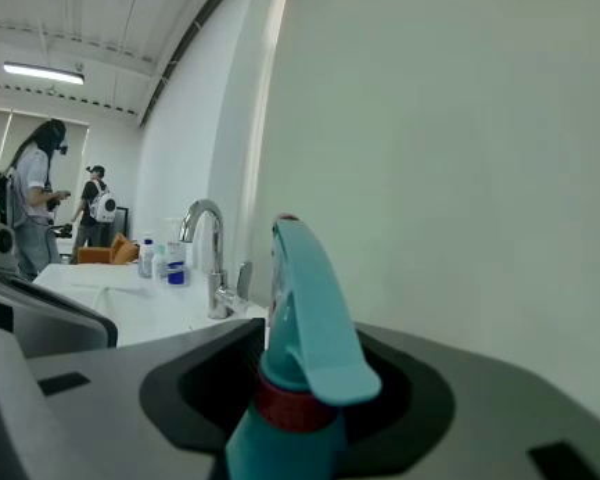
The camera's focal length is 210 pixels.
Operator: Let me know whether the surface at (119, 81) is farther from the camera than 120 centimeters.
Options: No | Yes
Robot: Yes
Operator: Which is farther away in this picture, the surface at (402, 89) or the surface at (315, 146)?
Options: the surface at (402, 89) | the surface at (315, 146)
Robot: the surface at (315, 146)
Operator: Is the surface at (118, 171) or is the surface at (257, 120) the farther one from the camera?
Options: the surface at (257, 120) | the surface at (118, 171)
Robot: the surface at (118, 171)
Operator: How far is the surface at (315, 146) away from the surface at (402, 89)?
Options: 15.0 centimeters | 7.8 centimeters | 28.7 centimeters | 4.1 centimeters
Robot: 28.7 centimeters
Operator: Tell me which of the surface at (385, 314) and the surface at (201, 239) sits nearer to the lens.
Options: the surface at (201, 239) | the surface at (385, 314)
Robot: the surface at (385, 314)
